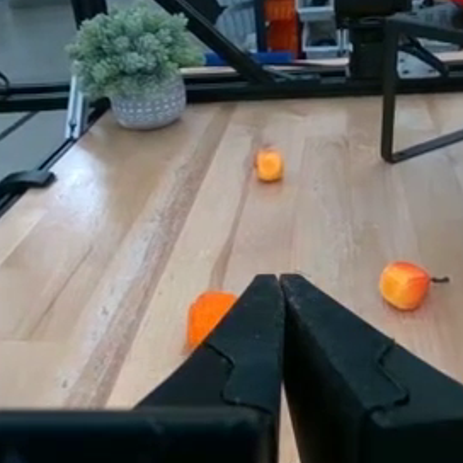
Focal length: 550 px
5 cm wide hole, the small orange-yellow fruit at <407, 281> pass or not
Yes
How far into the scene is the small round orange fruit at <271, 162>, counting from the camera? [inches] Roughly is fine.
20 in.
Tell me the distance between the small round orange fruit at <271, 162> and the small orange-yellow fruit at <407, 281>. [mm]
Approximately 212 mm.
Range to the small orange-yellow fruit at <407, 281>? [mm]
About 339 mm.
